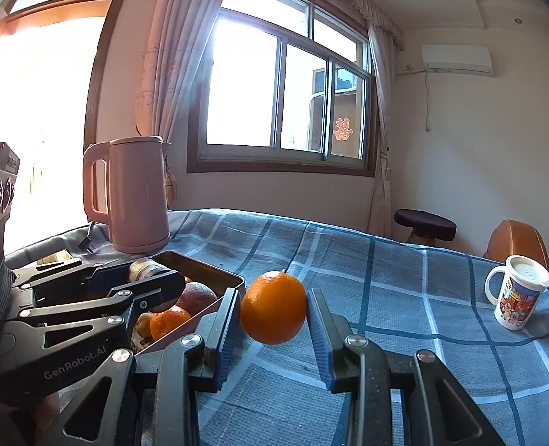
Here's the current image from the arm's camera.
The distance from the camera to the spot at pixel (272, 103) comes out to 5 ft.
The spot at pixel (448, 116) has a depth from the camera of 6 ft.
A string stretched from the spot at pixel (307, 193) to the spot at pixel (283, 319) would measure 6 ft.
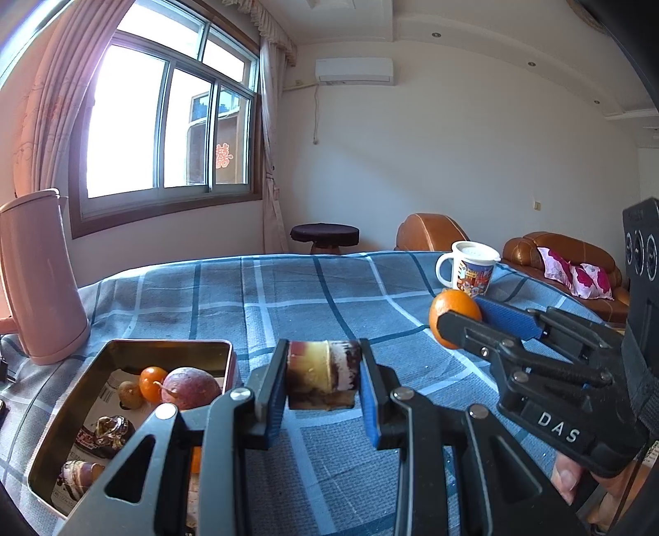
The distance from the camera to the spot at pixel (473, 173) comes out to 7 ft.
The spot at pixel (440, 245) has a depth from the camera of 4 ft.
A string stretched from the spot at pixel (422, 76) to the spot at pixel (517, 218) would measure 6 ft.
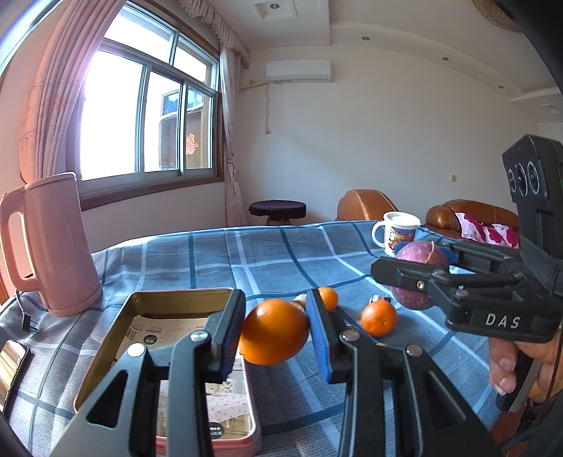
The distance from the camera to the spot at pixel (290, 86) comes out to 7 ft.
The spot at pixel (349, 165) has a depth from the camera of 8 ft.
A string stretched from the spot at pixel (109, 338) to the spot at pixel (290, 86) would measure 9 ft.
